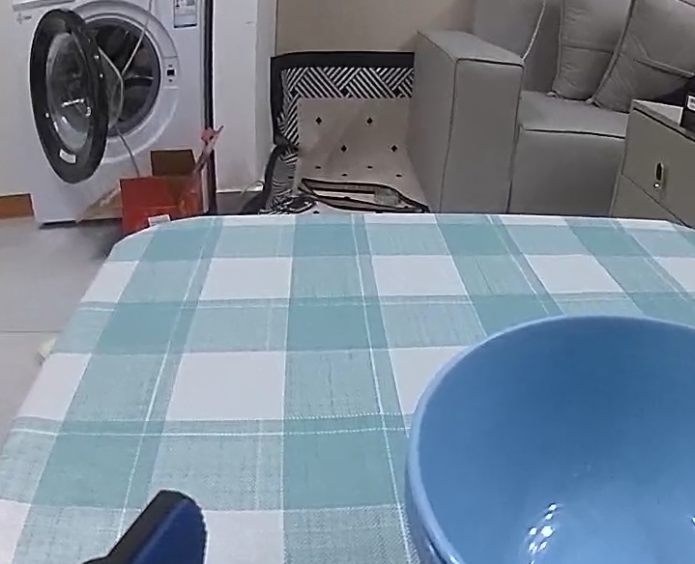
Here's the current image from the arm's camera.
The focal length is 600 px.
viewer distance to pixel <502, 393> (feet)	0.7
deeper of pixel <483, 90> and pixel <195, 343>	pixel <483, 90>
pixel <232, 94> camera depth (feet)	5.4
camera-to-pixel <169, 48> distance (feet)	5.1
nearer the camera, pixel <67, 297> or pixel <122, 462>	pixel <122, 462>
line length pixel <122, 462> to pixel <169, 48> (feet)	4.9
